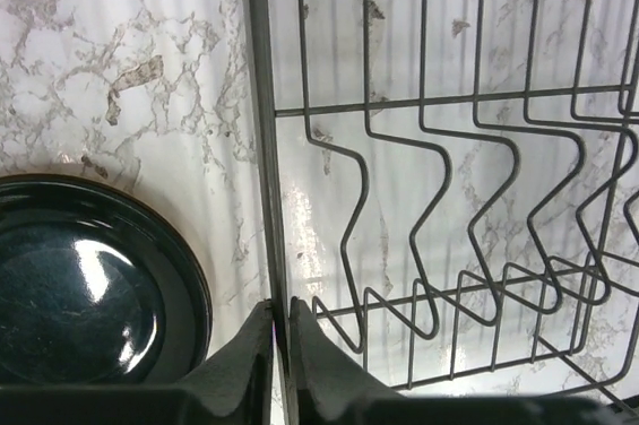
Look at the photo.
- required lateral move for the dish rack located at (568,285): right
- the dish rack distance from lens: 0.31 m
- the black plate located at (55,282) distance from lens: 0.22 m
